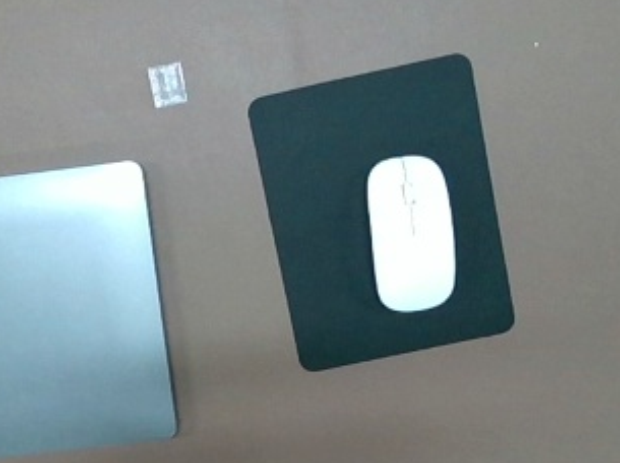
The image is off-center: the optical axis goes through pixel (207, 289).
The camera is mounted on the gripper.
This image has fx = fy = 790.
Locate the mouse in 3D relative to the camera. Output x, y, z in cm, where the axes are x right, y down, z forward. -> (14.6, -4.2, 56.6)
